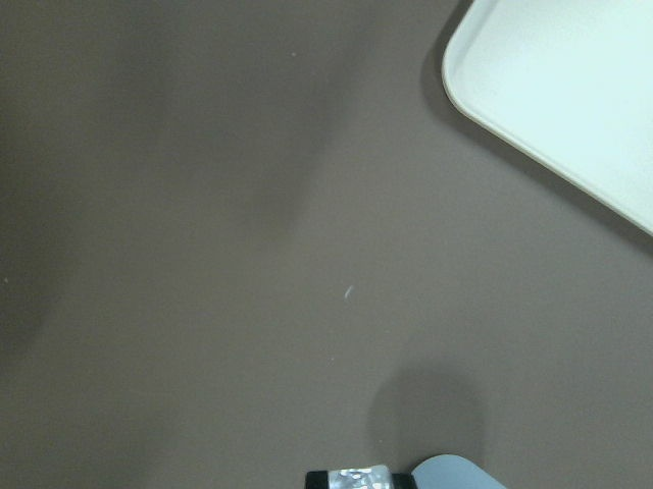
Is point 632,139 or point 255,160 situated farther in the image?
point 632,139

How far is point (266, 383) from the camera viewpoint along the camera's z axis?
294 millimetres

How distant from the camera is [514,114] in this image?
0.30 m

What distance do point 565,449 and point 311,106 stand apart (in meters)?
0.28

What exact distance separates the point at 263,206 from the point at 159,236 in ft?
0.21

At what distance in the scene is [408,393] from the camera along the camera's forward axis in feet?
1.00

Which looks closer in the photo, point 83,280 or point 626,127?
point 83,280

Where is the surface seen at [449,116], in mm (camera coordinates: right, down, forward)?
(78, -83, 301)

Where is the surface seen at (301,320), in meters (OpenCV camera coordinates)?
(-0.016, 0.046, 0.295)

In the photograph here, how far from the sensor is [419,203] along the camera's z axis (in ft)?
0.99

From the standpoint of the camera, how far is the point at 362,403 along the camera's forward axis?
30.1 cm

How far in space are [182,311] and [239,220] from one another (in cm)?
6.5

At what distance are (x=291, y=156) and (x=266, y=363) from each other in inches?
5.06

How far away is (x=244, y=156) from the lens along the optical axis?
0.944ft

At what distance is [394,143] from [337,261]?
0.271 feet

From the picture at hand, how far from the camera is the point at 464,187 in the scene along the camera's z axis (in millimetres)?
304

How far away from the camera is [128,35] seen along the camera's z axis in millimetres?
278

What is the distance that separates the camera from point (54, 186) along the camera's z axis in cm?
27.6

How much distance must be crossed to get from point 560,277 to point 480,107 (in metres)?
0.12

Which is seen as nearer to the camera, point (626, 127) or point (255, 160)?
point (255, 160)

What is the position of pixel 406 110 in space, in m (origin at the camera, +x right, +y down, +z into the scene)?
(0.050, -0.086, 0.298)
